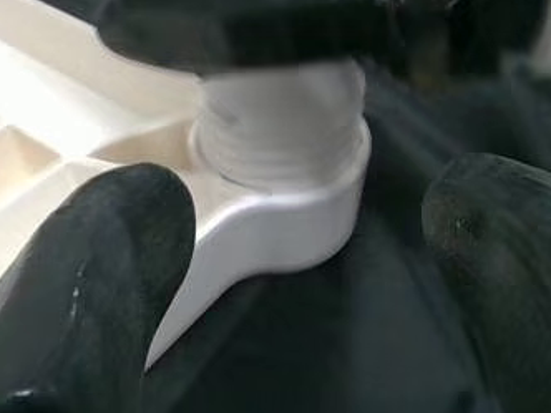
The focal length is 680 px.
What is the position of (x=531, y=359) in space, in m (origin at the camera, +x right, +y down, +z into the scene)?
(0.024, 0.014, 0.066)

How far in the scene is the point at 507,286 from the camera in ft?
0.241

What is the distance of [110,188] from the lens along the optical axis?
88 millimetres

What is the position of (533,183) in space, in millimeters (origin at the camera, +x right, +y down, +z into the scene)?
(30, -3, 80)

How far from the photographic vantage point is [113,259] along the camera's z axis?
0.072 metres

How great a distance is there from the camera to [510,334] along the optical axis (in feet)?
0.233

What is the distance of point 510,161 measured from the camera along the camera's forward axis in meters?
0.091

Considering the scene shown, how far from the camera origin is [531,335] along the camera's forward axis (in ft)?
0.219

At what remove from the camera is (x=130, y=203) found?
0.085m

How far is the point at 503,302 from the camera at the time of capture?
0.074 metres

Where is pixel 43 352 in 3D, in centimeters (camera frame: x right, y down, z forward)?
(-1.9, 1.2, 5.6)

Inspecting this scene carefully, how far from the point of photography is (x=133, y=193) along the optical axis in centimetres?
8.8

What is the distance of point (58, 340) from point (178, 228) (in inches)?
1.63

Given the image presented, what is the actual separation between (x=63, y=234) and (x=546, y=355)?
5.0 centimetres
